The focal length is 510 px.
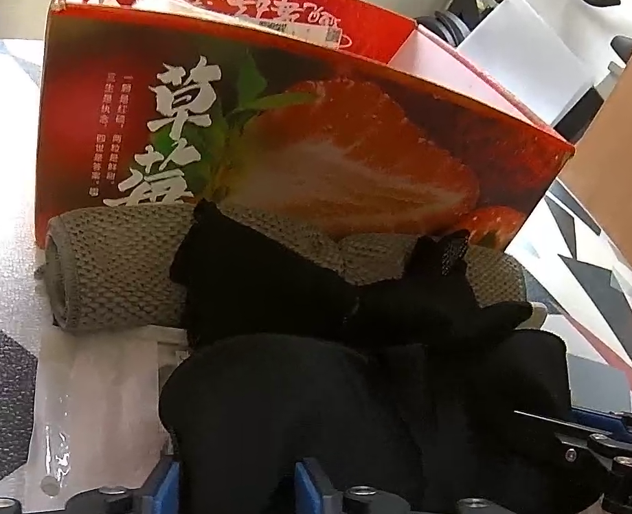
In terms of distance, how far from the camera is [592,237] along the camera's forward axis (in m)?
0.61

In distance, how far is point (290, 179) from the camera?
26.0 cm

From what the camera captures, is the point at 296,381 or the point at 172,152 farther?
the point at 172,152

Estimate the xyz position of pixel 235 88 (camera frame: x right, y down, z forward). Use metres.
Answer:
(-0.033, -0.075, 0.218)

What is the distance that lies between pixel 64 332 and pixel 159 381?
49mm

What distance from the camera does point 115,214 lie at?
226 millimetres

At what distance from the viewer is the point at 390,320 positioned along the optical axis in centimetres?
23.4

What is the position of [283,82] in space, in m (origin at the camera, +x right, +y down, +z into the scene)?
(-0.012, -0.079, 0.223)

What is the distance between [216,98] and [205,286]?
0.08 meters

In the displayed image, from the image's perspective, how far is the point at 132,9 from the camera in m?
0.18

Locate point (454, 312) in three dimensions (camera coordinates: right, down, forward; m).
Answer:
(0.065, 0.024, 0.235)

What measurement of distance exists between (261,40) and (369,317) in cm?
13.3

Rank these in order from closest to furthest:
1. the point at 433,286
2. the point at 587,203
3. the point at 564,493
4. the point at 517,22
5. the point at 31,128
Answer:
1. the point at 564,493
2. the point at 433,286
3. the point at 31,128
4. the point at 587,203
5. the point at 517,22

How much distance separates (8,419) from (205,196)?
140 mm

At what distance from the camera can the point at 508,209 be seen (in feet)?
1.08

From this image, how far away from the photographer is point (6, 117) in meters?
0.32

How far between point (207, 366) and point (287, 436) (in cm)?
3.7

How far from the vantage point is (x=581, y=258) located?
0.54 metres

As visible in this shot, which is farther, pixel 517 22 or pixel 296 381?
pixel 517 22

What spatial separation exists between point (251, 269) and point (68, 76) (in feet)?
0.38

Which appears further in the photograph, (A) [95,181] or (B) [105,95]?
(A) [95,181]

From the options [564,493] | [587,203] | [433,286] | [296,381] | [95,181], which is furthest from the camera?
[587,203]

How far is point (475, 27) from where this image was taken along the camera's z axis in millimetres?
1408
